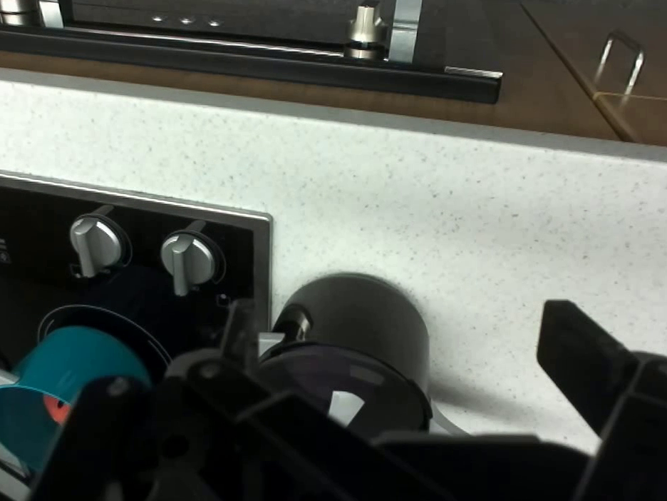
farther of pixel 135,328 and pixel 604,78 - pixel 604,78
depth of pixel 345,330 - 307 millimetres
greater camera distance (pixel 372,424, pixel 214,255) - pixel 214,255
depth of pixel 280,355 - 303 millimetres
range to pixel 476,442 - 97 millimetres
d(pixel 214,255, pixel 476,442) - 298 millimetres
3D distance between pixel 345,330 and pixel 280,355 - 41 millimetres
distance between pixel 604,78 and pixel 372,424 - 407 millimetres
